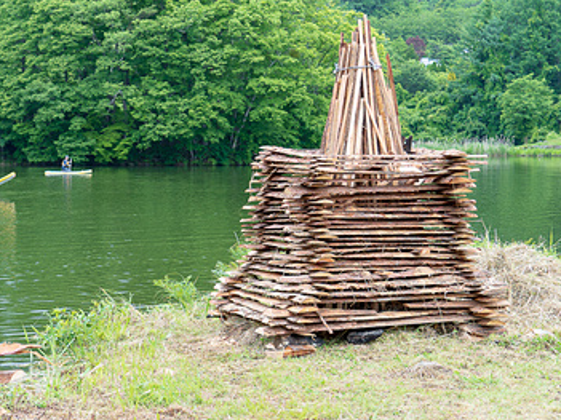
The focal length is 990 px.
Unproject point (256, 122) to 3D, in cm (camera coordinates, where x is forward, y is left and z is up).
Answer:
(5566, 137, 491)

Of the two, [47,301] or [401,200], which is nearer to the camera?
[401,200]

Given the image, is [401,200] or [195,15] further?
[195,15]

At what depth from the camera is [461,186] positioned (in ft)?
31.8

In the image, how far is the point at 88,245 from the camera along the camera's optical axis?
778 inches

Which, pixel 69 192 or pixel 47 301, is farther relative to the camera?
pixel 69 192

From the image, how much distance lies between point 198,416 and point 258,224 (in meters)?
3.43

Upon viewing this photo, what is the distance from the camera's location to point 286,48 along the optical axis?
182 ft

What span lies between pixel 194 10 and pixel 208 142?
25.3 feet

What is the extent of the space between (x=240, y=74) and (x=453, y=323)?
4588 centimetres

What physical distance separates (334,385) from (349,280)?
1.70 m

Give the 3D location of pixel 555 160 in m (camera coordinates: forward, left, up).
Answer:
(61.01, -16.40, 2.94)

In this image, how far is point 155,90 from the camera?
52339mm

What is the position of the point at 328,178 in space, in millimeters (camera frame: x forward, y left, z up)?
(9251, -438, 294)

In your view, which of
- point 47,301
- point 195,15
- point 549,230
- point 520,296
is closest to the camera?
point 520,296

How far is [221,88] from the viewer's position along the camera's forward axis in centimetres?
5268

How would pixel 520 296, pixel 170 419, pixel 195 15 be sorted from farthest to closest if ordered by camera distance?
pixel 195 15 → pixel 520 296 → pixel 170 419

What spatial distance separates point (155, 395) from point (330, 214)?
8.89 ft

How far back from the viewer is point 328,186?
30.5 ft

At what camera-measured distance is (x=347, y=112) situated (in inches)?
405

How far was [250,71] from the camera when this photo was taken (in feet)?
179

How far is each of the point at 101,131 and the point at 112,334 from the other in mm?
46453

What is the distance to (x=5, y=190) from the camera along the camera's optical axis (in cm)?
3514
